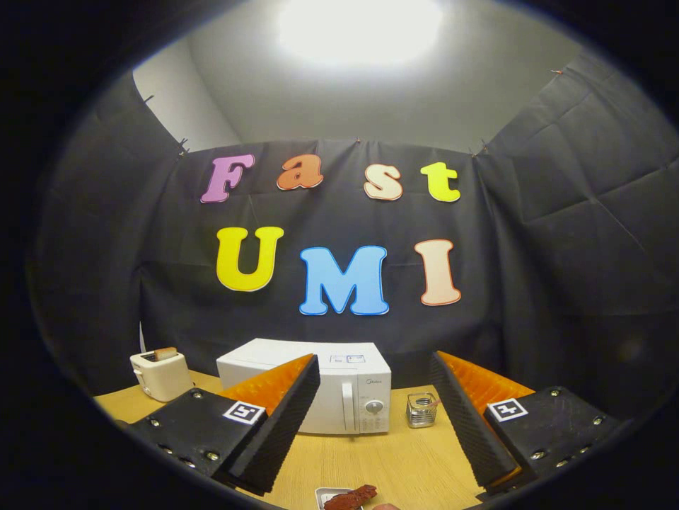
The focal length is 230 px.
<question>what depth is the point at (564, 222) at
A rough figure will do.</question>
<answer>about 45 cm</answer>
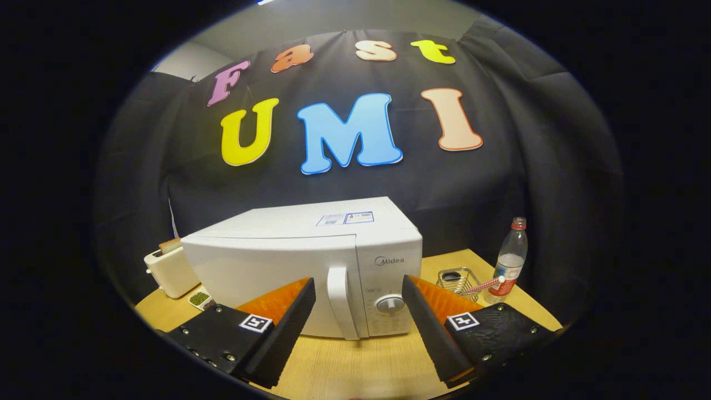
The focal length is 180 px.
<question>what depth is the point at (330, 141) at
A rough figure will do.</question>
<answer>about 57 cm</answer>
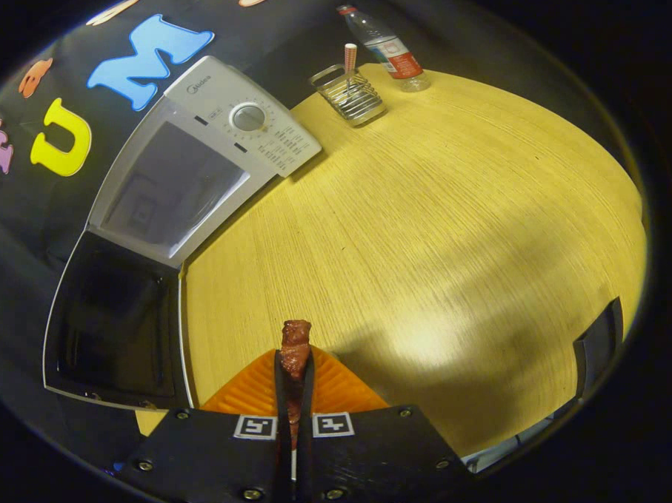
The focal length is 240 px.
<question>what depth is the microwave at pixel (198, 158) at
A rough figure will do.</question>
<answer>about 28 cm</answer>
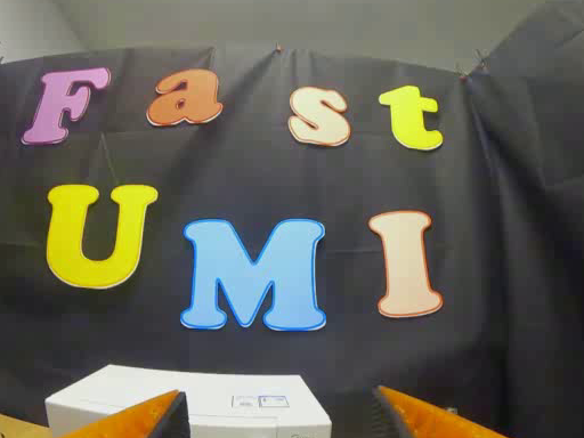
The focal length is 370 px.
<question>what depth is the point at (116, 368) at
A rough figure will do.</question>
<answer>about 61 cm</answer>
